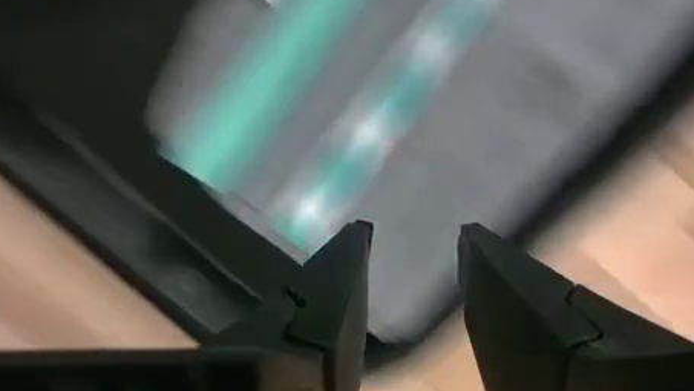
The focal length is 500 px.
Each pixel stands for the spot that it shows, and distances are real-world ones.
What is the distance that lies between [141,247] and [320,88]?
9.7 cm

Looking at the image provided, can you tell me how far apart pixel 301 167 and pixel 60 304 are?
0.15 metres

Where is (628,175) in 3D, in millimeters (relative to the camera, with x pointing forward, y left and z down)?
(162, -95, -7)

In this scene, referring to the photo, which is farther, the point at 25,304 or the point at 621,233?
the point at 25,304

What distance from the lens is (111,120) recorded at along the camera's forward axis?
209 mm

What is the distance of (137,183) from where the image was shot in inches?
8.45

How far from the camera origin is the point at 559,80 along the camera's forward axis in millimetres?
161

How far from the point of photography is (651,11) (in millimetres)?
150

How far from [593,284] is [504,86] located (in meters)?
0.09

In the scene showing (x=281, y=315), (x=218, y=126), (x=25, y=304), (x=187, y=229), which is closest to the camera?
(x=281, y=315)

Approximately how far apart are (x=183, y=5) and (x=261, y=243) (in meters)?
0.10

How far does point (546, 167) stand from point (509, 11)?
0.178ft

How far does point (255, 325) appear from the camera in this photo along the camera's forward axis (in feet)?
0.21

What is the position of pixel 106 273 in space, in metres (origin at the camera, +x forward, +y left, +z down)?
(0.236, 0.109, 0.035)

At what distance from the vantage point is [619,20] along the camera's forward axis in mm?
152

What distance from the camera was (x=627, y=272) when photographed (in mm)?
188

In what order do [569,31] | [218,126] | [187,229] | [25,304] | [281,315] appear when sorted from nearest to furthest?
[281,315] < [569,31] < [218,126] < [187,229] < [25,304]

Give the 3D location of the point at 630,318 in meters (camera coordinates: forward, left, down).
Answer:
(0.066, -0.038, 0.017)

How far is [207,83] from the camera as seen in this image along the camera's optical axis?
0.18 meters

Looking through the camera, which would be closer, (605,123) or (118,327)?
(605,123)

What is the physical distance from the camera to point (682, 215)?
178mm

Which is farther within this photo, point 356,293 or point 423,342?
point 423,342

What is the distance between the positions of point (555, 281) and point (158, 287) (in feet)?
0.53
